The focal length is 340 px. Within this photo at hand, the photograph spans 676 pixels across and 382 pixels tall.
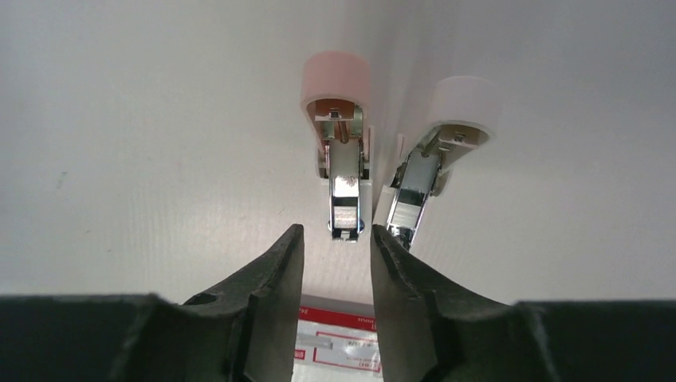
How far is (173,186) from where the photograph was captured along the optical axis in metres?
0.195

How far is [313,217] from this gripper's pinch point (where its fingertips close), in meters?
0.047

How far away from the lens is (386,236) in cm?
12.4

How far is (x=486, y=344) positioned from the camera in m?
0.042

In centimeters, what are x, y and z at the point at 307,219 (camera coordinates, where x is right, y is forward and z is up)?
(-1.9, 19.5, -1.6)

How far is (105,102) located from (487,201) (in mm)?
211

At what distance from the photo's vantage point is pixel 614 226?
0.594 feet

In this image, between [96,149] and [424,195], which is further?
[96,149]

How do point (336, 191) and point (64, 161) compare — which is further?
point (64, 161)

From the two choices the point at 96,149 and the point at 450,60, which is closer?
the point at 450,60

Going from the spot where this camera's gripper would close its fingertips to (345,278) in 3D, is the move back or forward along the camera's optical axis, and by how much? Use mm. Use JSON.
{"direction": "forward", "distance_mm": 57}

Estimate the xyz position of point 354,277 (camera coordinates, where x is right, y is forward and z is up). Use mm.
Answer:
(8, 206, -52)

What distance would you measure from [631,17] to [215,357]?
0.203 meters

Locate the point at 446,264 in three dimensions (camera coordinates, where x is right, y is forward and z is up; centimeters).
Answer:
(6.0, 19.7, -4.2)

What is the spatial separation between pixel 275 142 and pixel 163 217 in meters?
0.085

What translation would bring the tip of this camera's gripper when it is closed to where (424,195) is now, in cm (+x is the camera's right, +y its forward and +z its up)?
(4.2, 1.5, 1.5)

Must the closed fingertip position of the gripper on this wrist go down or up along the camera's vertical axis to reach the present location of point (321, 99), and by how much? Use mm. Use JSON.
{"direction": "up", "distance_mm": 47}

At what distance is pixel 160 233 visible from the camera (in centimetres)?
20.7

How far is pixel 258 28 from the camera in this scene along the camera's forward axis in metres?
0.163

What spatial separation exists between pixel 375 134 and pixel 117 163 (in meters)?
0.146

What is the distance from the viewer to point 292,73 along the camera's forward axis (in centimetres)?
16.8

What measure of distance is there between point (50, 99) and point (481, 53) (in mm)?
224

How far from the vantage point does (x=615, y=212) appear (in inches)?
7.03

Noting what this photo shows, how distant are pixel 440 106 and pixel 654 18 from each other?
0.123m

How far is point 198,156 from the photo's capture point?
0.187 metres
